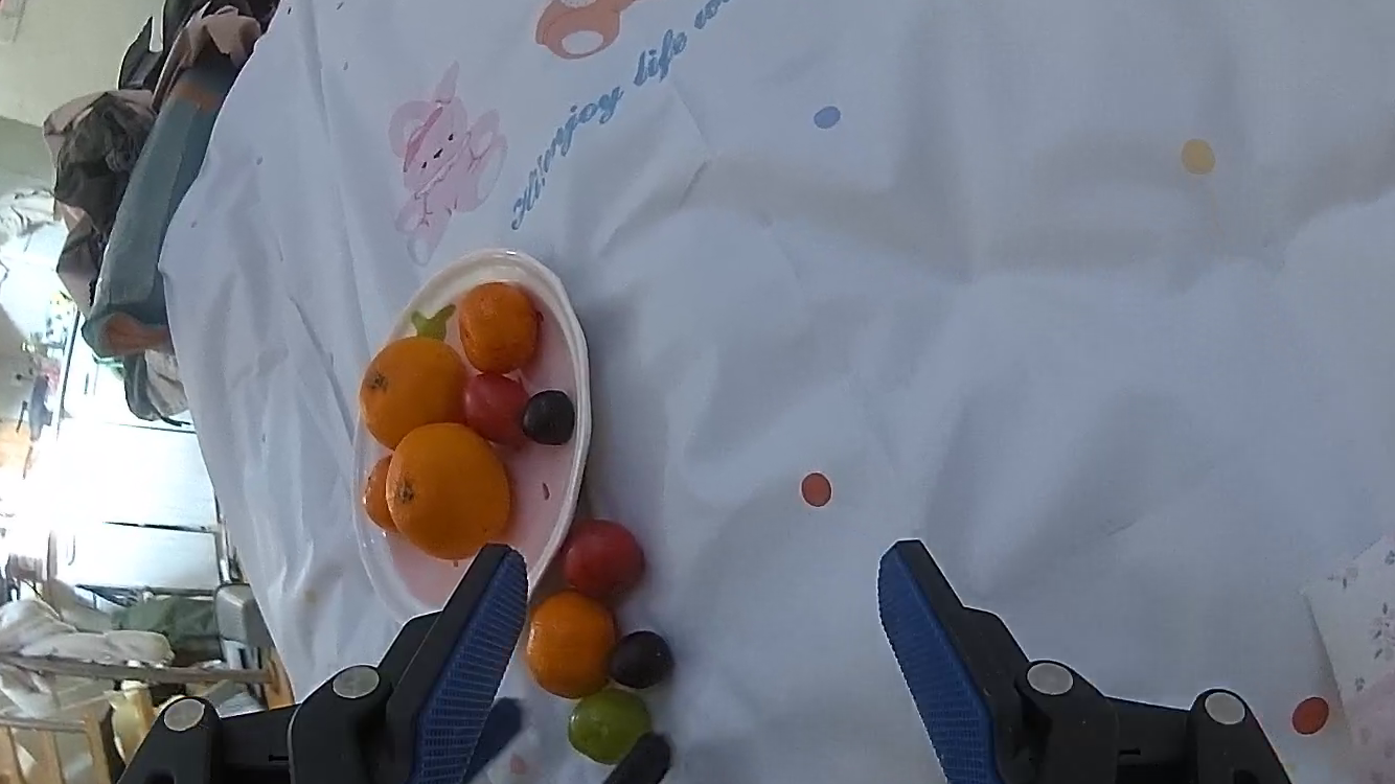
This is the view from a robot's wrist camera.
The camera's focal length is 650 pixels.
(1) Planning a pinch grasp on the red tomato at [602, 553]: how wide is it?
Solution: 3.2 centimetres.
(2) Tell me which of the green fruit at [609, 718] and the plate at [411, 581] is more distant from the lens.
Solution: The plate.
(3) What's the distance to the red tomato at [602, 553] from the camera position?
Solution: 23.8 centimetres.
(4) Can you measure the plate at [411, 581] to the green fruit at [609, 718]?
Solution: 15.2 centimetres.
